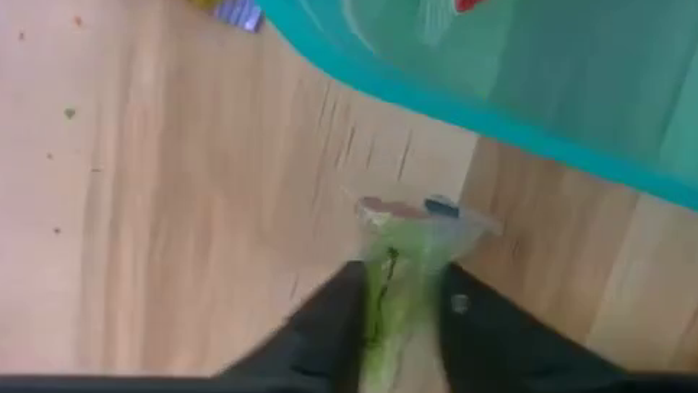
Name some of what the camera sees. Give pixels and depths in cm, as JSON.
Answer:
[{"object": "small green wrapped candy", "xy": [395, 252], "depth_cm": 10.6}]

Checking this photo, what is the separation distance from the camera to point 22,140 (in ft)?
0.337

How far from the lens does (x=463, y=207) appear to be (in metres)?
0.107

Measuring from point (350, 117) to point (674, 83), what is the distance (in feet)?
0.230

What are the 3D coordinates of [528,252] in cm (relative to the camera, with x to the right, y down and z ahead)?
(4.3, 1.3, 11.0)

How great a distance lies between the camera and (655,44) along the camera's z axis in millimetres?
97

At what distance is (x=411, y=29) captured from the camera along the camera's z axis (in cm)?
9.6

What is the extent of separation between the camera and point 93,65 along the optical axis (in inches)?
3.92

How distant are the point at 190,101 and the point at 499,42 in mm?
66

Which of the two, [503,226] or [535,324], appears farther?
[503,226]

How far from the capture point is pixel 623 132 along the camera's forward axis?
10.1 cm

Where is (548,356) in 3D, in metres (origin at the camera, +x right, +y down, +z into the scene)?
(0.027, 0.022, 0.063)

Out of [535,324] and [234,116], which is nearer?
[535,324]

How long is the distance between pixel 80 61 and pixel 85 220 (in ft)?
0.114

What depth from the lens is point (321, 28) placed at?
0.096 metres

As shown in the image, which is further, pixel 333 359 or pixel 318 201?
pixel 318 201

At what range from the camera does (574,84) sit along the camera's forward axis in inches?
3.87

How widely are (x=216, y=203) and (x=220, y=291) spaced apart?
2.1 cm
